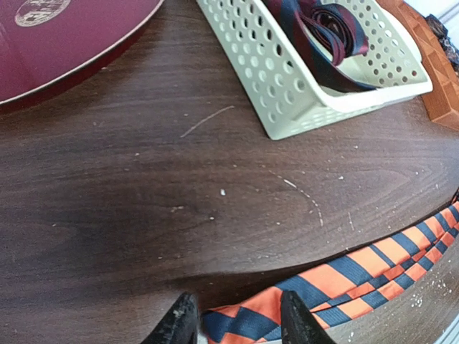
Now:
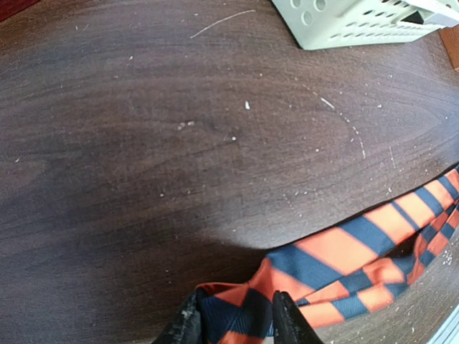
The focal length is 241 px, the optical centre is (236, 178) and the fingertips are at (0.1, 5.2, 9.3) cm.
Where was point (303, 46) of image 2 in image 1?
[271, 137]
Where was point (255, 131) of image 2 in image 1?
[228, 212]
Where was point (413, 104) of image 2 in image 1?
[378, 168]
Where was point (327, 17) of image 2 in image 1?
[286, 119]
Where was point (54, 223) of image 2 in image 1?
[83, 272]
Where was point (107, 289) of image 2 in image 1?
[119, 320]
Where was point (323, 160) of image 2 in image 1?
[282, 231]
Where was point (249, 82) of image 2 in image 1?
[225, 173]
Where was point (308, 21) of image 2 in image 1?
[274, 119]
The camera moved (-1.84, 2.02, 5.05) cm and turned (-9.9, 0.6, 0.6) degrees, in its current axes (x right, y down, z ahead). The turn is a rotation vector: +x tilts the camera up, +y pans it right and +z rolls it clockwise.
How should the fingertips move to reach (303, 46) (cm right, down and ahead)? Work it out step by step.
In image 1: (271, 137)
Lens distortion: too large to triangulate
Depth by eye ≈ 14.3 cm
Right of the camera ≈ 4.6 cm
Down from the camera ≈ -9.0 cm
From the fingertips = (right, down, depth) - fingertips = (4.6, -9.0, 14.3) - (0.1, 5.2, 9.3) = (4.5, -14.2, 5.0) cm
Between the fingers? no
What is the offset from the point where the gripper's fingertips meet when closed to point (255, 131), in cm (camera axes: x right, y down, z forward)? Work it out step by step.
In image 1: (228, 212)
Lens distortion: small
Corrected for the turn = (228, 212) rotated by (9.9, -0.6, -0.6) degrees = (226, 170)
Parallax in y = 170 - 131 = 39 px
Pixels from centre = 170 - 178 = -8 px
Depth = (focal length · move down - pixels from centre · move ahead) / parallax = (241 · 2.02 - (-8) · 5.05) / 39 = (486.82 - (-40.4)) / 39 = 527.22 / 39 = 13.5 cm
Right of the camera = (x - centre x) · depth / focal length = (255 - 236) · 13.5 / 241 = 1.1 cm
Down from the camera = (y - centre y) · depth / focal length = (131 - 178) · 13.5 / 241 = -2.6 cm
From the fingertips = (right, down, depth) - fingertips = (1.1, -2.6, 13.5) - (0.1, 5.2, 9.3) = (1.0, -7.8, 4.2) cm
Between the fingers? no
